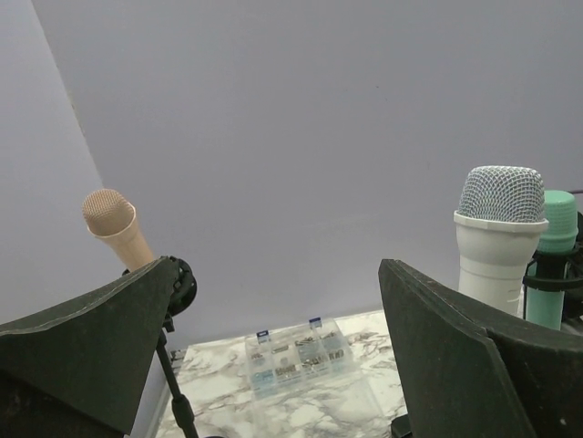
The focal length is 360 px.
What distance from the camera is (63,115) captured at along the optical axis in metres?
0.620

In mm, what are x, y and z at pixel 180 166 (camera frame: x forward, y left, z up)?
(711, 226, 113)

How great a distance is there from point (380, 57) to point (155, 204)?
1.732 feet

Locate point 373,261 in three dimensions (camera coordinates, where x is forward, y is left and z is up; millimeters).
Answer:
(804, -180, -86)

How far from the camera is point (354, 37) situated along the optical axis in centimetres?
64.6

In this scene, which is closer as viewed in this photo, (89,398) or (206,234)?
(89,398)

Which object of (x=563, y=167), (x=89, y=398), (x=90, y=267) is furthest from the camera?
(x=563, y=167)

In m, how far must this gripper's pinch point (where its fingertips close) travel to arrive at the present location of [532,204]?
0.147

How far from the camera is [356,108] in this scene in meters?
0.688

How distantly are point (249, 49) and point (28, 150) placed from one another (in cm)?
39.2

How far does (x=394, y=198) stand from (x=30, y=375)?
74.0cm

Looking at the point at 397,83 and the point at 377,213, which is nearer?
the point at 397,83

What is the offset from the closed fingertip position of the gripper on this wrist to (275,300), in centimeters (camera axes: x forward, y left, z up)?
(67.8, 3.6, -16.0)

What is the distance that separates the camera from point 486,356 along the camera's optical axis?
0.068 m

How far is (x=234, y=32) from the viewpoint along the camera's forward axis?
633 mm

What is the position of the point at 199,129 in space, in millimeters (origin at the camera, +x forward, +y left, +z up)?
(688, 183, 182)

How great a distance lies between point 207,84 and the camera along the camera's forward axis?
0.660 metres

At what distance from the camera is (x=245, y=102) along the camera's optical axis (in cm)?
67.4

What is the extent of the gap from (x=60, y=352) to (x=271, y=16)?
67.8 cm

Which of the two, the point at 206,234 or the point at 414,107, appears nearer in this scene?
the point at 414,107

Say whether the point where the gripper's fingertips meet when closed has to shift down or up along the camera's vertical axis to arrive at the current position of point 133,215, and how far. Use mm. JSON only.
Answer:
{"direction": "up", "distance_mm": 27}

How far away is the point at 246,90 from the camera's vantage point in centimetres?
66.7

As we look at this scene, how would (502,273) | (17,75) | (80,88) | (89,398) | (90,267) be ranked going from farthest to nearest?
(80,88), (90,267), (17,75), (502,273), (89,398)

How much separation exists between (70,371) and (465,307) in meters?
0.096

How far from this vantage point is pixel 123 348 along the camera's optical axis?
10.5cm

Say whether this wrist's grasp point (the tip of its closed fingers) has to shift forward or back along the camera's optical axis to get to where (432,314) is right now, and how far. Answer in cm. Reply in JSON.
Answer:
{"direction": "back", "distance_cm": 5.6}

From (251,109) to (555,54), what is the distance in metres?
0.586
